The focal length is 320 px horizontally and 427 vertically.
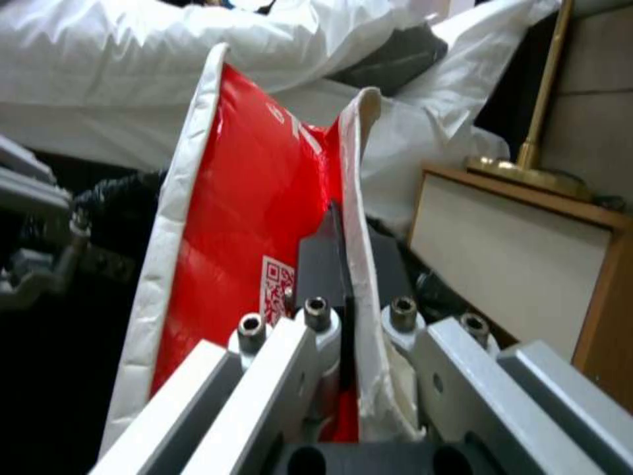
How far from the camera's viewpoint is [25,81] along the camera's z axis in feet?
1.643

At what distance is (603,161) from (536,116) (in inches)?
6.65

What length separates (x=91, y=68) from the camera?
51.7 cm

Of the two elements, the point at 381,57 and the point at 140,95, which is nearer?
the point at 140,95

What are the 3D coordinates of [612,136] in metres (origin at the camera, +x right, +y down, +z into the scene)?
(0.589, -0.152, 0.631)

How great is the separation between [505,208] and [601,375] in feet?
0.652

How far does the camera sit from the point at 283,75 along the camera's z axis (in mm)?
604

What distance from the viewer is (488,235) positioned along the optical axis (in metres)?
0.516

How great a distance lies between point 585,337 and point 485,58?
57.9cm

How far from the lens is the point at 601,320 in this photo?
0.367m

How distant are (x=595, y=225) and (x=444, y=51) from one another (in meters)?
0.538

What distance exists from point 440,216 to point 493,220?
12.8 centimetres

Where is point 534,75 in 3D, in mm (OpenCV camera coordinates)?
(537, -301, 784)

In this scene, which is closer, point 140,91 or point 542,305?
point 542,305

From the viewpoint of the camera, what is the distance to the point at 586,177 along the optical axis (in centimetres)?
67.0

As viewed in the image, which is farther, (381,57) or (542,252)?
(381,57)

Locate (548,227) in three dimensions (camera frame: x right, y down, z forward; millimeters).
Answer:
(309, -11, 425)

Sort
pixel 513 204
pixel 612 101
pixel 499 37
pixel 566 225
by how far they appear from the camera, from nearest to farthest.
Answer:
1. pixel 566 225
2. pixel 513 204
3. pixel 612 101
4. pixel 499 37

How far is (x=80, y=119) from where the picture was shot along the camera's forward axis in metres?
0.539

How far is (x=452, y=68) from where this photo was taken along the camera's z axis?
77.9cm

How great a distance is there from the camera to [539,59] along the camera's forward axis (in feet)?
2.535

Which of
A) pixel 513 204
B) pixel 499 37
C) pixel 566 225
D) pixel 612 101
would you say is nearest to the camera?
pixel 566 225

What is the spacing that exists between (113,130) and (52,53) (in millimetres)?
113
